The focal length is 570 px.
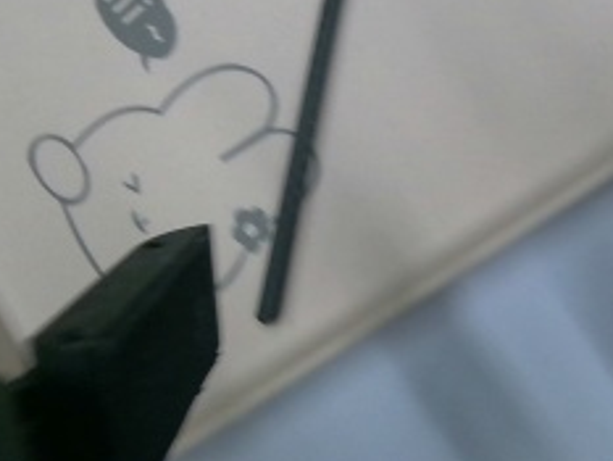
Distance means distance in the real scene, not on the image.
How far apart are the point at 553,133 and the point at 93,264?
13.8cm

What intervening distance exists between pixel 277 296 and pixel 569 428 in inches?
3.58

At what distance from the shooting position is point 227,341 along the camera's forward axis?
168 millimetres

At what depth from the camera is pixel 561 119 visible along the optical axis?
0.501ft

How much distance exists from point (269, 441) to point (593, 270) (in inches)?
4.12

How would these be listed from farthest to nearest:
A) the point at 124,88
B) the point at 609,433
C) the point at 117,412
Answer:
1. the point at 124,88
2. the point at 609,433
3. the point at 117,412

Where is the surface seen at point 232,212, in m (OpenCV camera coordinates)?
(-0.020, -0.005, 0.169)

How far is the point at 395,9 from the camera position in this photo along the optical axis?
0.161 meters

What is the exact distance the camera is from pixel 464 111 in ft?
0.517

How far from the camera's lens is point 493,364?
15.7 centimetres

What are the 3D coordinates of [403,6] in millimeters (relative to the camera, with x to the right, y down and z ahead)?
(28, -64, 161)

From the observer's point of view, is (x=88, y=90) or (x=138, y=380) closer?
(x=138, y=380)

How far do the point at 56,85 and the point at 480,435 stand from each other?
159mm

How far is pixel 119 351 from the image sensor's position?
0.230 feet

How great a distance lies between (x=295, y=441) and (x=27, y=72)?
13.3 centimetres

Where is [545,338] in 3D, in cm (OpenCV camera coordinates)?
(6.8, 3.1, 15.5)

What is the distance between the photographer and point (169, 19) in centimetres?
17.3

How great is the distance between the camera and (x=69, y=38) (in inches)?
6.99

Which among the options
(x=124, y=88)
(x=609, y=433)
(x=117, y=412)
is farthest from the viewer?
(x=124, y=88)

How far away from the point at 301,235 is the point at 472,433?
7.4cm

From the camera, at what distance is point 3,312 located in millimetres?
179

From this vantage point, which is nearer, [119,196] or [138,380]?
[138,380]

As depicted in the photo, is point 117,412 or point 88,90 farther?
point 88,90
